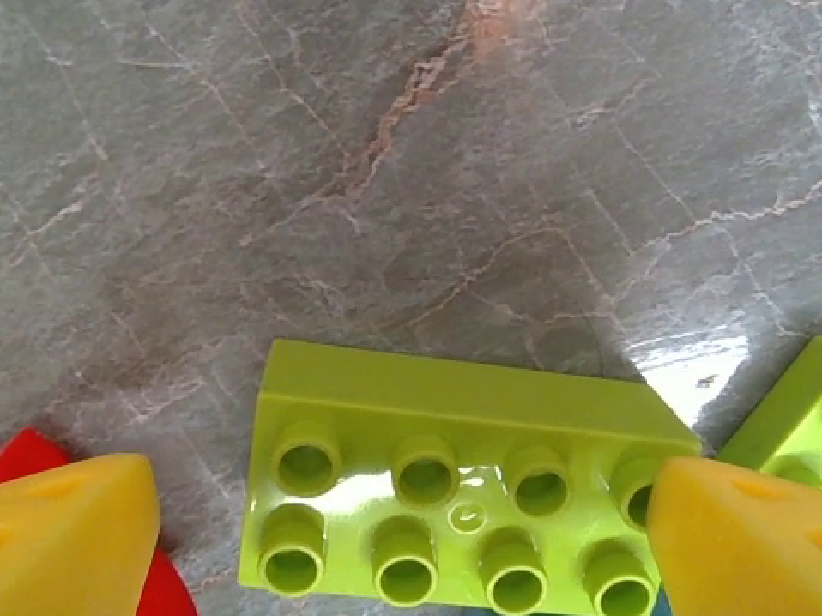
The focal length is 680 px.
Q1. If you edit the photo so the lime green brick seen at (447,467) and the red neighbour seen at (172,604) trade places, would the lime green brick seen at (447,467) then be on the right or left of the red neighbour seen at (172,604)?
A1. Left.

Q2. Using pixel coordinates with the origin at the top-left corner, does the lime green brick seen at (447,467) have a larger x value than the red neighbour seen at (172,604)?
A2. Yes.

